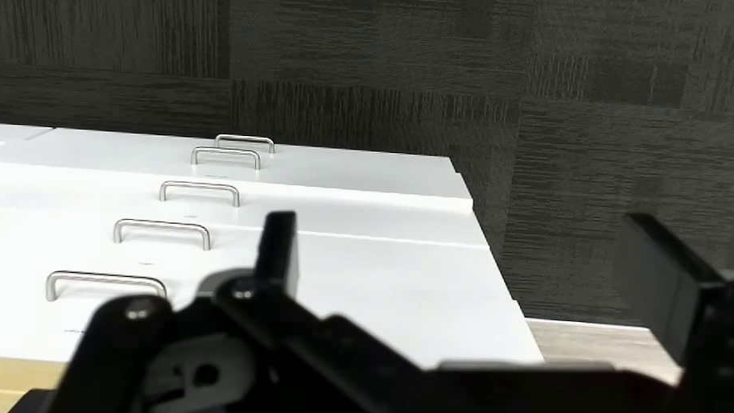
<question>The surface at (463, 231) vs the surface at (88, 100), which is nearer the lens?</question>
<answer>The surface at (463, 231) is in front.</answer>
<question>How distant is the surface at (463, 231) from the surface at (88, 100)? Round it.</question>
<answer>Around 88 cm.</answer>
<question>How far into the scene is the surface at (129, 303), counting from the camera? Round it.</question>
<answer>Roughly 11 cm.</answer>
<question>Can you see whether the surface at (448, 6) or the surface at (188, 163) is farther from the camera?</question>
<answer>The surface at (448, 6) is farther.</answer>
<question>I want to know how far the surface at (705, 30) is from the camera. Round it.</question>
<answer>117 cm from the camera.</answer>
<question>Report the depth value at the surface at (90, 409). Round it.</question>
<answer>Its depth is about 8 cm.</answer>
